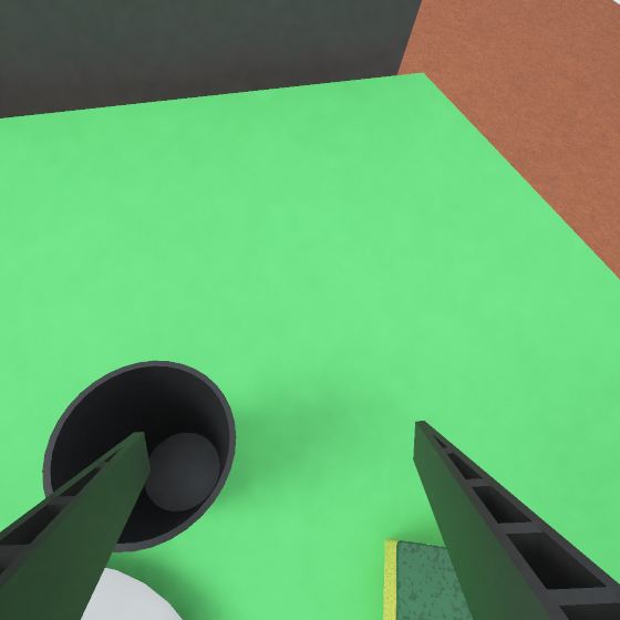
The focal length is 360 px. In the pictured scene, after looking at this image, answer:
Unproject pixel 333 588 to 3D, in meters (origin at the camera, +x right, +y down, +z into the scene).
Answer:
(0.016, 0.185, 0.240)

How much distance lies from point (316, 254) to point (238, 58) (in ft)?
1.19

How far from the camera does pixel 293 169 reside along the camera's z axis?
435 mm

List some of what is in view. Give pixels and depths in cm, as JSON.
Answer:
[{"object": "cup", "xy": [172, 440], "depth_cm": 26.7}, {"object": "sponge", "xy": [421, 584], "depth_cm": 22.2}]

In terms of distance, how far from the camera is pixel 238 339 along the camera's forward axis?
0.32 m

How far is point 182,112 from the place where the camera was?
0.46 m

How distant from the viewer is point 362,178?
0.45 m

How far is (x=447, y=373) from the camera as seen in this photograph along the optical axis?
1.084 ft

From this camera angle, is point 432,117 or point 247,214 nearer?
point 247,214

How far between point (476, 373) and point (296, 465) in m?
0.18

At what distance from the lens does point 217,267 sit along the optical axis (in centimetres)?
35.1

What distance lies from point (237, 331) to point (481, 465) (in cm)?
23.1

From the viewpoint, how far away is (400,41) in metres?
0.61

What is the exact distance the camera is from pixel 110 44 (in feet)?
1.49

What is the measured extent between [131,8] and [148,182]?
0.23 m

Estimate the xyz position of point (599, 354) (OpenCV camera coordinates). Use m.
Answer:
(0.292, 0.045, 0.365)

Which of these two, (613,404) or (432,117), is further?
(432,117)

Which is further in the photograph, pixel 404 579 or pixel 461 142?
pixel 461 142
